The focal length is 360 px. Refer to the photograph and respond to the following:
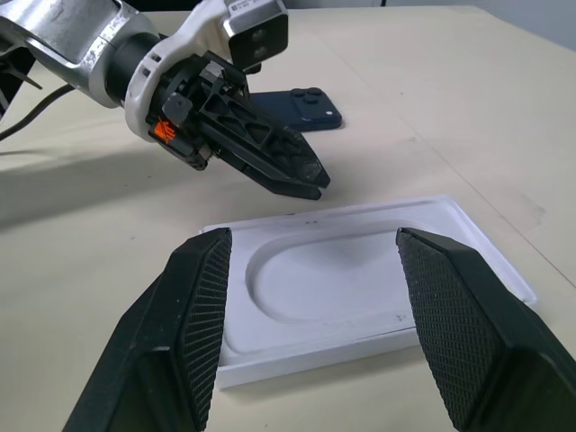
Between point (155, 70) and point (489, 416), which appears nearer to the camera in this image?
point (489, 416)

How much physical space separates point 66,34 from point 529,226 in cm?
33.2

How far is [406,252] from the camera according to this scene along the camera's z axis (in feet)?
0.325

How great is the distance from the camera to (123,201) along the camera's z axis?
0.917ft

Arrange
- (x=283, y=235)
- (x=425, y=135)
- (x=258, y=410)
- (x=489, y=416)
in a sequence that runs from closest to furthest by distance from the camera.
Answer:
1. (x=489, y=416)
2. (x=258, y=410)
3. (x=283, y=235)
4. (x=425, y=135)

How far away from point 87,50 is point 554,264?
1.056 ft

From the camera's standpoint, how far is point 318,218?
0.252 m

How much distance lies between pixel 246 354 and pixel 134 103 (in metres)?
0.144

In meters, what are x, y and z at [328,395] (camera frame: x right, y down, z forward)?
(0.022, 0.088, 0.172)

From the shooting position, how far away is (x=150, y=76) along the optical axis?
18.4cm

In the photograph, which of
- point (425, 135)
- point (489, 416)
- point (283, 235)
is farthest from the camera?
point (425, 135)

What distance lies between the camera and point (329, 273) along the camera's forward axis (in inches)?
8.77

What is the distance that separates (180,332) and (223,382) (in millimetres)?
130

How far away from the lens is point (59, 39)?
189 mm

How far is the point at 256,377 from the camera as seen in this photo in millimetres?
177

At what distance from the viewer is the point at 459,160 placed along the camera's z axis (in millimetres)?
332

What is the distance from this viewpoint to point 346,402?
169 mm

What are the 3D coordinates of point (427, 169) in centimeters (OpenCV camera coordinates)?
(13.0, -4.2, 32.0)

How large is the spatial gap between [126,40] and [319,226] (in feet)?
0.535

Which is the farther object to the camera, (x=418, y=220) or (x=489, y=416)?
(x=418, y=220)

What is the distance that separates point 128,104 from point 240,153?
6.8 centimetres

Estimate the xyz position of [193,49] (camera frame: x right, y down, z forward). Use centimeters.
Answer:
(-4.9, -9.2, 19.3)
